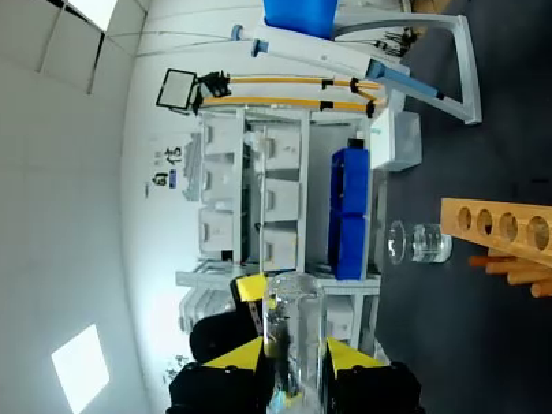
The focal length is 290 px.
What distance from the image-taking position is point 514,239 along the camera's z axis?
14.8 cm

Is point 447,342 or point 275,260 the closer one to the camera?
point 447,342

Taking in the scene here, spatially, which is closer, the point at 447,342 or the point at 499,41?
the point at 499,41

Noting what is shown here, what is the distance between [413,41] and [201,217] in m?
2.219

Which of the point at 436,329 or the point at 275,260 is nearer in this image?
the point at 436,329

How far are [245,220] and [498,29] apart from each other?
7.090 ft

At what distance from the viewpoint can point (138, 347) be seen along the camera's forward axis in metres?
2.569

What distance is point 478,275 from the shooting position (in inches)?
11.19

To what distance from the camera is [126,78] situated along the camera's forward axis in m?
2.349

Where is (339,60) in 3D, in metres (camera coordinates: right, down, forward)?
(0.059, -0.145, 0.254)

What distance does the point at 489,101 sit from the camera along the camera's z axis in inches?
10.28

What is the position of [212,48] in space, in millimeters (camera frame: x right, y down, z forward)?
(-604, -1476, 2344)

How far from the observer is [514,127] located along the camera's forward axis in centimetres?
22.1

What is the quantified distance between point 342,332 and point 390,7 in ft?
9.598

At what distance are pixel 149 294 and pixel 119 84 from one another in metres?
2.033

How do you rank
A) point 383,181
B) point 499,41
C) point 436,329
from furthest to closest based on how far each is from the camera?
point 383,181 > point 436,329 > point 499,41

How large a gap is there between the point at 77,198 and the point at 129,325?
1.453m

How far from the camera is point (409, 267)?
1.718 feet

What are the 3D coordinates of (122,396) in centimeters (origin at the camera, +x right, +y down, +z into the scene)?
(-163.6, 187.5, 216.7)

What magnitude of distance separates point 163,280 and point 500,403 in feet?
8.834

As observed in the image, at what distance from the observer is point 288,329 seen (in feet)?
0.380

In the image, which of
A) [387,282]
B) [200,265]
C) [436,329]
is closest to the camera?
[436,329]

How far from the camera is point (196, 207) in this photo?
2427 millimetres
